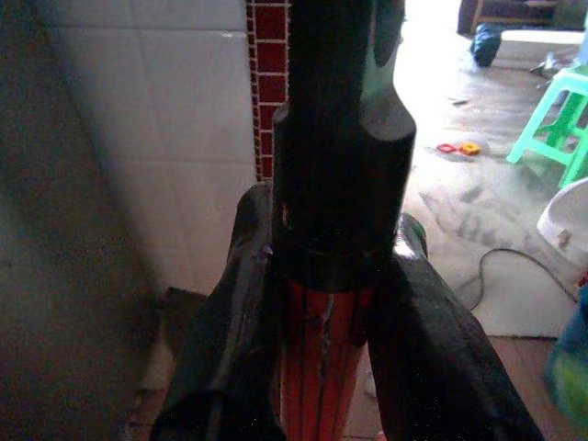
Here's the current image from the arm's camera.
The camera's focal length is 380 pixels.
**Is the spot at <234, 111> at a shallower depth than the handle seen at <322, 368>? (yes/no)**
no

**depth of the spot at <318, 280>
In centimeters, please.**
It's 6.8 cm away.

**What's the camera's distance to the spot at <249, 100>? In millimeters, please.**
The camera is 659 mm from the spot at <249, 100>.

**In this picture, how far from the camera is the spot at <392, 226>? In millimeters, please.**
The depth is 67 mm.

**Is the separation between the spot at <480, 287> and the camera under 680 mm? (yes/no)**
no

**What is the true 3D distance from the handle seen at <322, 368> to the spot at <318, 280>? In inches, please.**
Roughly 1.0 in.

